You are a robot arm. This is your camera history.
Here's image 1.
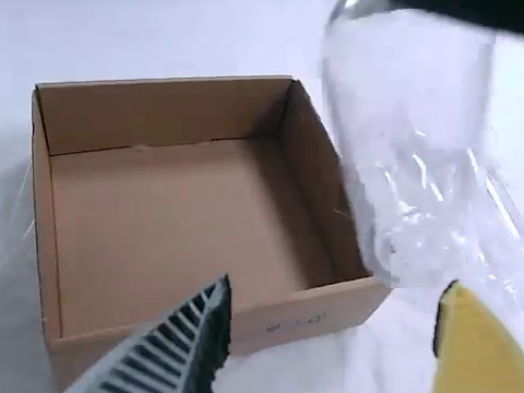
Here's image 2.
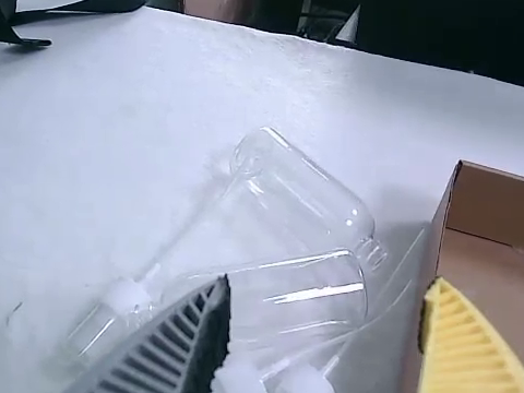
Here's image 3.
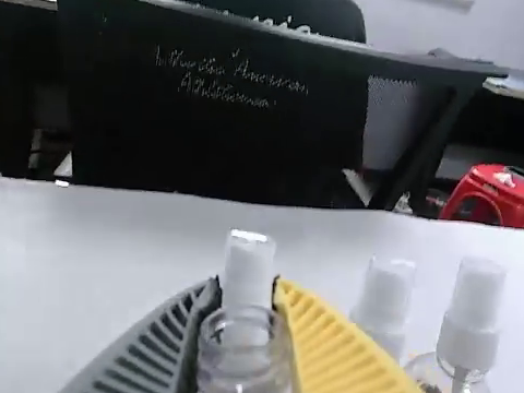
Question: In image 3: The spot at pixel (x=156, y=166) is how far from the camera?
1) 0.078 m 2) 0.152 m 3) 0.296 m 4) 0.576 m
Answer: 4

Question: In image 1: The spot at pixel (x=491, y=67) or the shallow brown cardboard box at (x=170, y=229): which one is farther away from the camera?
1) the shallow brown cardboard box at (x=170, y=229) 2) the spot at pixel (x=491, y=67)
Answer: 2

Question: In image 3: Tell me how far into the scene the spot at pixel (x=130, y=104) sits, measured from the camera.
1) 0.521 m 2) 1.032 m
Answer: 1

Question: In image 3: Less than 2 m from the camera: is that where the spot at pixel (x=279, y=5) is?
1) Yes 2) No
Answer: 1

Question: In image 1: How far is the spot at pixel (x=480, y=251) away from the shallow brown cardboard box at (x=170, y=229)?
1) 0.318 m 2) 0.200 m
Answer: 2

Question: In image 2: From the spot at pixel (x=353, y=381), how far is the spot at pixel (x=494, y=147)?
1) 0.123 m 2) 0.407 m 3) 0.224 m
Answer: 3

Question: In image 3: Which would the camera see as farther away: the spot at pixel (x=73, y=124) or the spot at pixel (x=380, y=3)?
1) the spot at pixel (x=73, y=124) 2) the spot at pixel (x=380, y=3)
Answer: 2

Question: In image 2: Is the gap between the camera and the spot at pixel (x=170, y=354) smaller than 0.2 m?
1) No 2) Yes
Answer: 2

